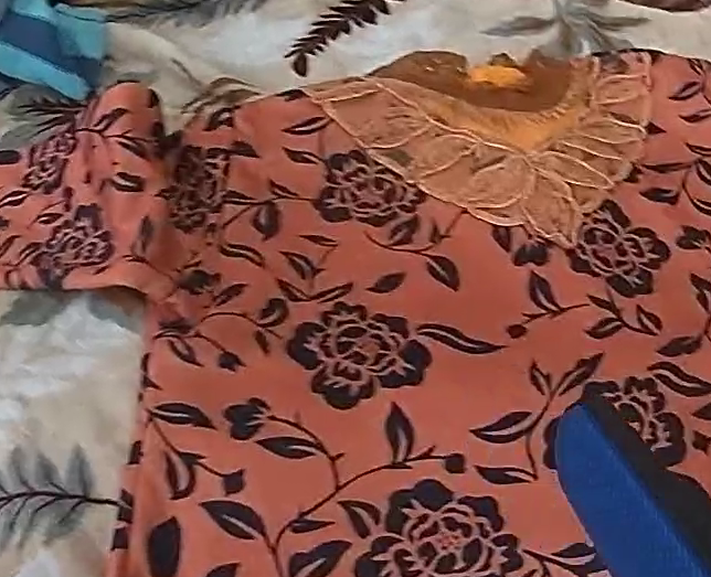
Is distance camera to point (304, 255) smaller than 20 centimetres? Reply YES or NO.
NO
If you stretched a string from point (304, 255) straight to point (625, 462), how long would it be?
Around 34.4 centimetres.
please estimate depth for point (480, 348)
I'd say 37.5 centimetres.
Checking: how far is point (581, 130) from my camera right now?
It's roughly 47.9 centimetres from the lens.
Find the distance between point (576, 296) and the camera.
Maybe 39.0 centimetres.
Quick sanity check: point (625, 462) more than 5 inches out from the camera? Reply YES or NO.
NO
